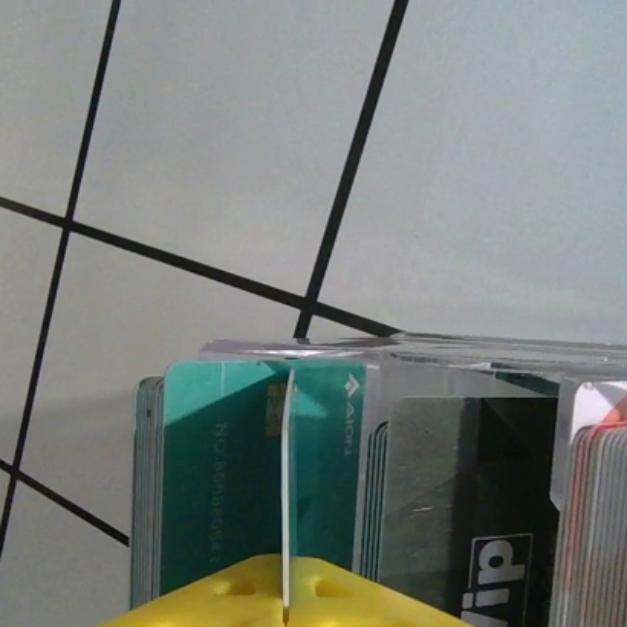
(1) To widen the gap between the teal cards @ column 220, row 474 and the black card @ column 473, row 505 by moving only the black card @ column 473, row 505, should it be shoved left or right in the image?
Solution: right
(2) Using only one horizontal arrow key, which one, left or right, walks a crosshair from the black card @ column 473, row 505 onto the teal cards @ column 220, row 474?
Solution: left
